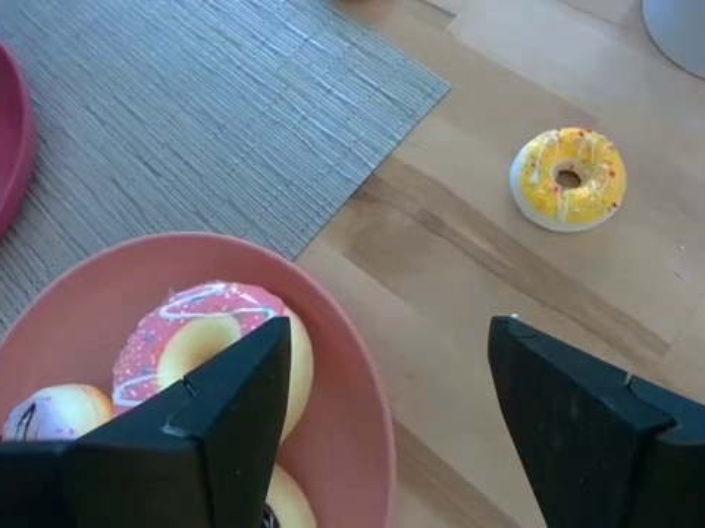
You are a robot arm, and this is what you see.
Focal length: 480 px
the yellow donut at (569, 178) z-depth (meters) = 0.22
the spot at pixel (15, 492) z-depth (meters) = 0.03
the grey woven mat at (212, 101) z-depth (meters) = 0.28
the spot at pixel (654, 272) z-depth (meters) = 0.21
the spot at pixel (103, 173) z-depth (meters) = 0.28
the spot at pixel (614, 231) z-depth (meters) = 0.22
